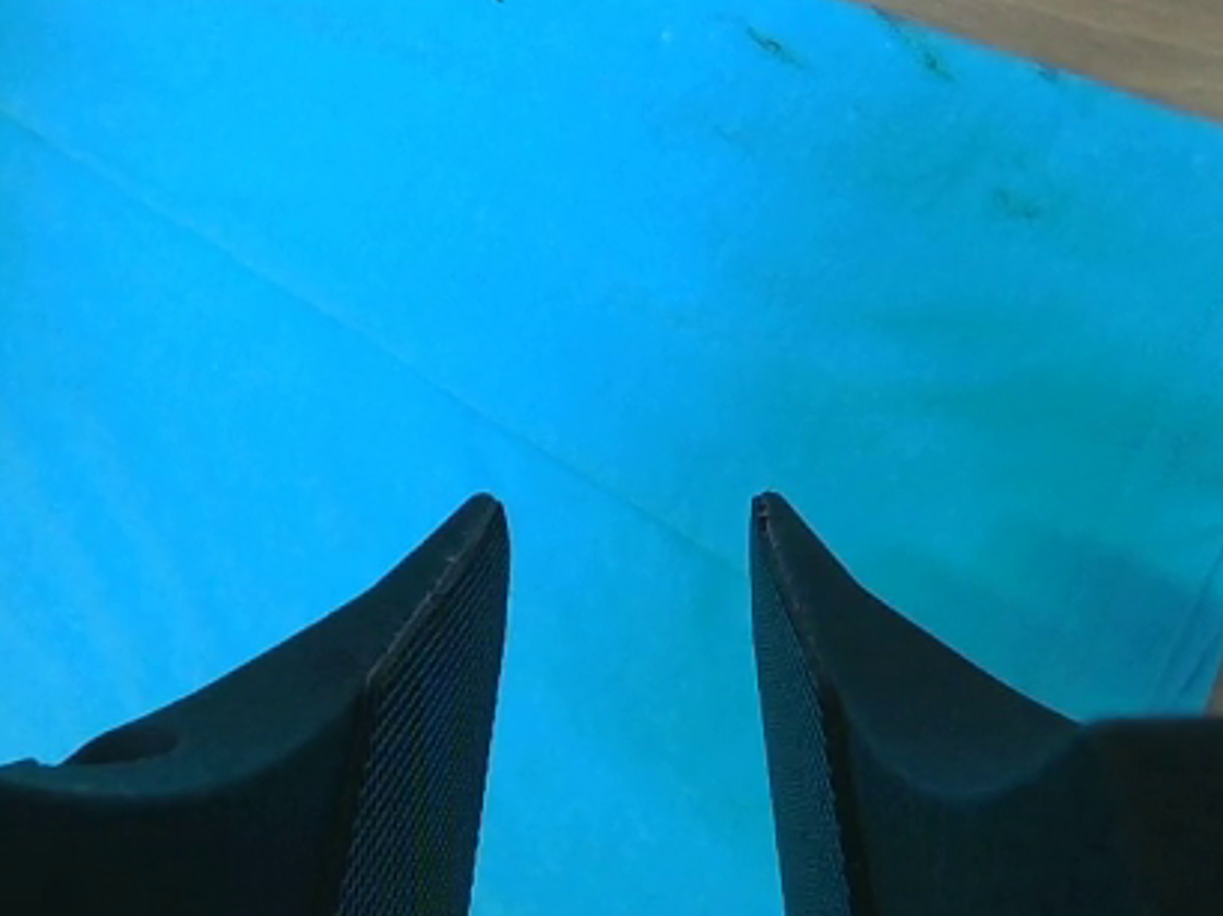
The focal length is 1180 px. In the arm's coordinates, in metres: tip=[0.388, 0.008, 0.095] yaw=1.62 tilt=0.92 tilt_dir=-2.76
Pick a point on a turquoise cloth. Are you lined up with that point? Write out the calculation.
Turquoise cloth: pixel (222, 183)
Where the gripper would land if it went straight down: (800, 463)
Offset right in the image ≈ -0.139 m
Offset up in the image ≈ 0.061 m
Image right, in the arm's axes = (cos(yaw), sin(yaw)) = (cos(1.62), sin(1.62)) = (-0.049, 0.999)
Image up, in the arm's axes = (-sin(yaw), cos(yaw)) = (-0.999, -0.049)
Move = offset right · image right + offset up · image up = -0.139 · (-0.049, 0.999) + 0.061 · (-0.999, -0.049) = (-0.054, -0.142) m
Target = tip + move = (0.388, 0.008) + (-0.054, -0.142) = (0.334, -0.134) m
Distance to move = √((-0.054)² + (-0.142)²) = 0.152 m
Lined up (within 0.02 m)? 0.152 ≥ 0.02, so no
